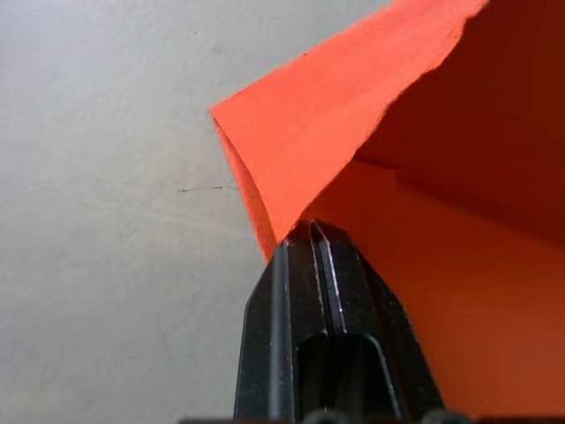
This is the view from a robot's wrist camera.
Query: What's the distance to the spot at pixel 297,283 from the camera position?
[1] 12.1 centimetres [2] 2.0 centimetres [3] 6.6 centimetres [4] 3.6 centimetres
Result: [3]
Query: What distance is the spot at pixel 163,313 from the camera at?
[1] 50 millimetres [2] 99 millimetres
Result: [2]
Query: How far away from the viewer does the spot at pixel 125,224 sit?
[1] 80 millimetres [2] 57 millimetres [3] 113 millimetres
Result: [3]
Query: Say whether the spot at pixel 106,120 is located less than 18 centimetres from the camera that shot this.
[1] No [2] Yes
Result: [2]
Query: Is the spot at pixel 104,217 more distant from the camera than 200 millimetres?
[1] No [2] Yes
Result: [1]
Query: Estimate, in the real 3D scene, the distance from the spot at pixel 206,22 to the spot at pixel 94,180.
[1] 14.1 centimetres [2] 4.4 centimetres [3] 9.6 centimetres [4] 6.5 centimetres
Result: [3]
